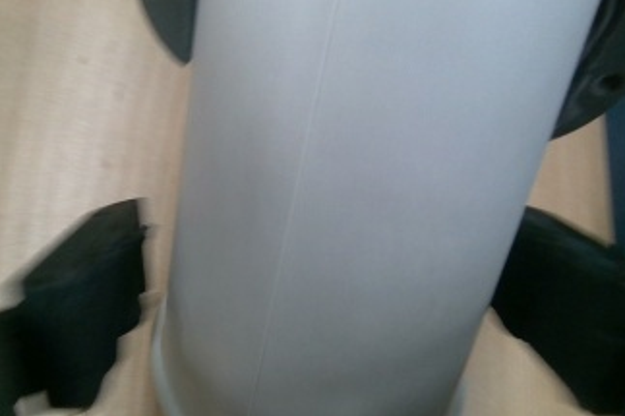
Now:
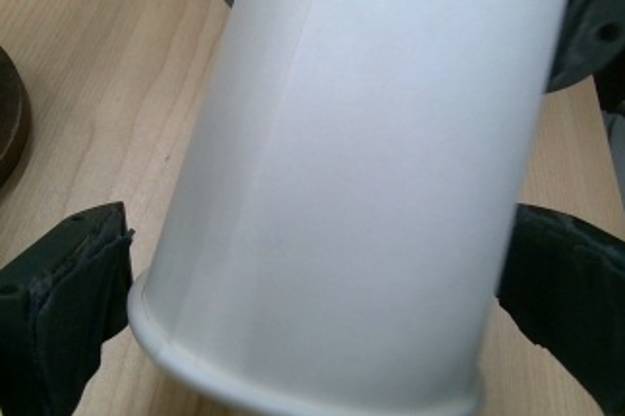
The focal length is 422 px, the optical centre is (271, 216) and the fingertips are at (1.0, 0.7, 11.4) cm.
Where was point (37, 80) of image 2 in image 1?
out of view
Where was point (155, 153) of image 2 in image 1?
[68, 56]
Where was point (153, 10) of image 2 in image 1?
out of view
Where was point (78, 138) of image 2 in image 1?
out of view
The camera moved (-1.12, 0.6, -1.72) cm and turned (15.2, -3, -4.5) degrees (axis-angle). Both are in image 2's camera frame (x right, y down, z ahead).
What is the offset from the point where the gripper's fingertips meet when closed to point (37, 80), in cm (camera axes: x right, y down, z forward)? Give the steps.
Same point in image 1: out of view, so can't triangulate
Depth ≈ 18.1 cm
Right of the camera = (x - centre x) * depth / focal length = (37 - 271) * 18.1 / 422 = -10.0 cm
Down from the camera = (y - centre y) * depth / focal length = (80 - 216) * 18.1 / 422 = -5.8 cm
Offset = (right, down, depth) - fingertips = (-10.0, -5.8, 18.1) - (1.0, 0.7, 11.4) = (-11.0, -6.5, 6.7) cm
Between the fingers? no
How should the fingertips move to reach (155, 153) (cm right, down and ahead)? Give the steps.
Same point in image 1: (68, 56)
Lens distortion: small
Corrected for the turn = (68, 56) rotated by (-15.2, 3, 4.5) degrees = (114, 164)
Parallax in x = 114 - 155 = -41 px
Pixels from centre = 114 - 271 = -157 px
Depth = (focal length * move right - pixels from centre * move ahead) / parallax = (422 * (-1.12) - (-157) * (-1.72)) / (-41) = (-472.64 - 270.04) / (-41) = -742.68 / (-41) = 18.1 cm
Right of the camera = (x - centre x) * depth / focal length = (155 - 271) * 18.1 / 422 = -5.0 cm
Down from the camera = (y - centre y) * depth / focal length = (153 - 216) * 18.1 / 422 = -2.7 cm
Offset = (right, down, depth) - fingertips = (-5.0, -2.7, 18.1) - (1.0, 0.7, 11.4) = (-6.0, -3.4, 6.7) cm
Between the fingers? no
